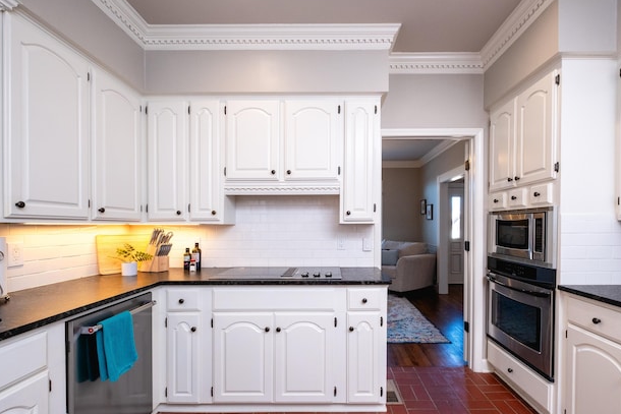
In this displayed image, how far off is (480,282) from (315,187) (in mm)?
1643

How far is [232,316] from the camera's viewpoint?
84.8 inches

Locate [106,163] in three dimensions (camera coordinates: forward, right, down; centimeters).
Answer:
(209, -129, -28)

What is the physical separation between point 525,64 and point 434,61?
2.44 ft

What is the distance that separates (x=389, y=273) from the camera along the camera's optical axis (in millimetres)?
5464

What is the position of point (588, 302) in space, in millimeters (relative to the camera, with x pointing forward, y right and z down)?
(1725, 1496, 514)

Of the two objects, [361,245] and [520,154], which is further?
[361,245]

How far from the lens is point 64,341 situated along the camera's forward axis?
56.7 inches

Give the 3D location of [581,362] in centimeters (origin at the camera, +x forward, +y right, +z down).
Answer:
(176, 148, 85)

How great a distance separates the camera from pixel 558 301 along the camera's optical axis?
193cm

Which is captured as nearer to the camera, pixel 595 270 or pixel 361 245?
pixel 595 270

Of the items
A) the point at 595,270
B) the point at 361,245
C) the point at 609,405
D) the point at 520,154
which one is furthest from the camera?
the point at 361,245

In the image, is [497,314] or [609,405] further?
[497,314]

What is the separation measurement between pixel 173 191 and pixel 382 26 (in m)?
1.93

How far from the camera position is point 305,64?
2.40 m

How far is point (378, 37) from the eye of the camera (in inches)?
92.6

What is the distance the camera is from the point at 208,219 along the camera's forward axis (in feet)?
8.05

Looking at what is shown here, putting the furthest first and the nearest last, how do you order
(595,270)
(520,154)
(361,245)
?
(361,245), (520,154), (595,270)

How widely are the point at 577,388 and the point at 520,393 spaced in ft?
2.05

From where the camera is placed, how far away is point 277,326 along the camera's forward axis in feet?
7.06

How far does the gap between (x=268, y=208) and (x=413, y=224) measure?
17.5 feet

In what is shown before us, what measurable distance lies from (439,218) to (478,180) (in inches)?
132

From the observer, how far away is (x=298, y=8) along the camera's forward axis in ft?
7.13
